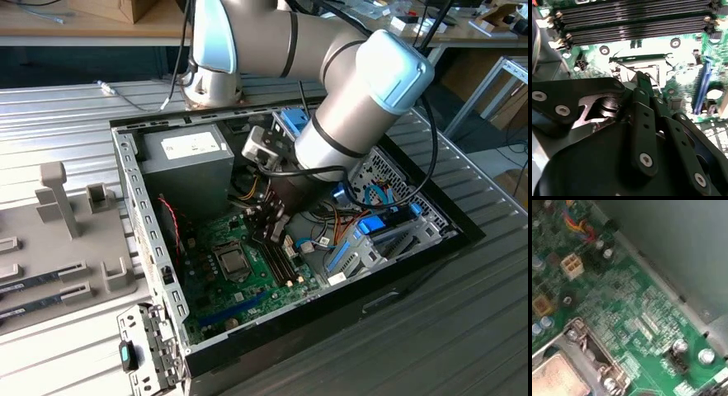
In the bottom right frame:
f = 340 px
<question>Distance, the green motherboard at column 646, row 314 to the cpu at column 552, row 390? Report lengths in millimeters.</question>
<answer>73</answer>
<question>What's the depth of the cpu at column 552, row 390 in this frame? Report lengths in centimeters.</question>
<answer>19.5</answer>
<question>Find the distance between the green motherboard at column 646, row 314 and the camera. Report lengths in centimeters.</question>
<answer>21.5</answer>
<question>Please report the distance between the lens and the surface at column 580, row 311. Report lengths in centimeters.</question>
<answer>21.2</answer>
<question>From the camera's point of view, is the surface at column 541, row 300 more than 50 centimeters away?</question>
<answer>No</answer>
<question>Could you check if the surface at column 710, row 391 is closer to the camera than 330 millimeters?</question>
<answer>Yes</answer>
